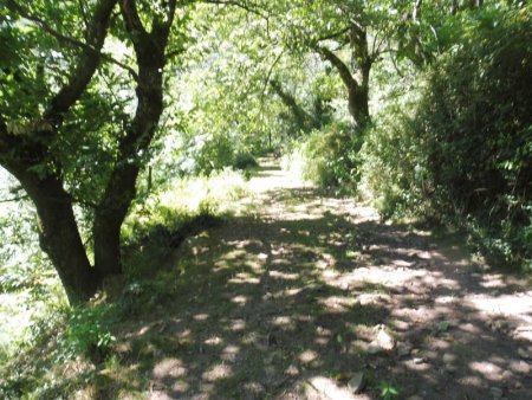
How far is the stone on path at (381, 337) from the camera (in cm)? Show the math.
Opposite edges: (368, 344), (395, 344)
True span ≈ 23.8 cm
Span in pixels = 395 − 368 = 27 px
Focal length ≈ 400 px
Depth = focal length × true span ÷ span in pixels = 400 × 23.8 ÷ 27 = 352.6 cm
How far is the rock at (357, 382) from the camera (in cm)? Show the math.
Opposite edges: (356, 373), (356, 393)
True span ≈ 15.7 cm
Span in pixels = 393 − 373 = 20 px
Depth = focal length × true span ÷ span in pixels = 400 × 15.7 ÷ 20 = 314.0 cm
